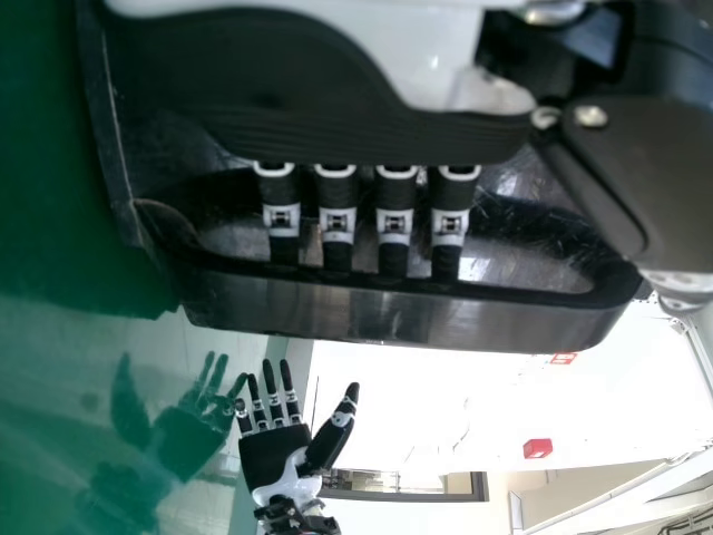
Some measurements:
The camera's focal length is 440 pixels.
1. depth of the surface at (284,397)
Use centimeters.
43.9 centimeters
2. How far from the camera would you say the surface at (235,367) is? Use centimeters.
42.2 centimeters
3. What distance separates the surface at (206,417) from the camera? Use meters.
0.346 meters
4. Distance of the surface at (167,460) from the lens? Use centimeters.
26.8 centimeters
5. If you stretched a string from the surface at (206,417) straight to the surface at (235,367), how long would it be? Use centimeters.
8.1 centimeters
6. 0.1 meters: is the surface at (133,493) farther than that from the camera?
yes
